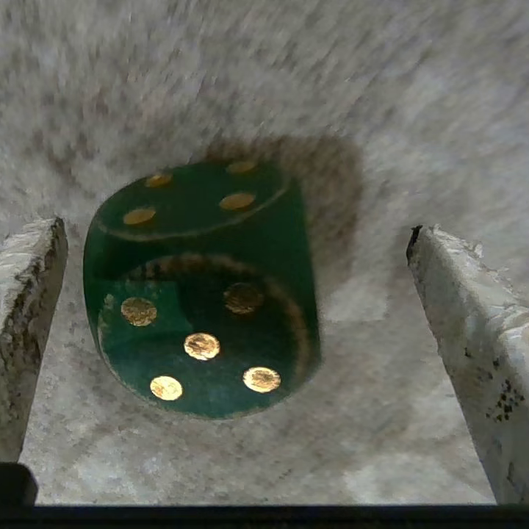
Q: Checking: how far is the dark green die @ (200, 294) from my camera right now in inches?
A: 3.8
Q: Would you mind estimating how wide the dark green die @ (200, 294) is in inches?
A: 2.0
